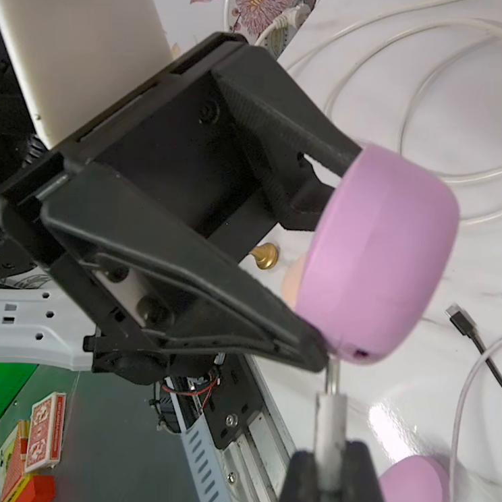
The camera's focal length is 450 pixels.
What would you say the width of the lilac headset case near <388, 225> is, in meters? Just the number.
Answer:
0.027
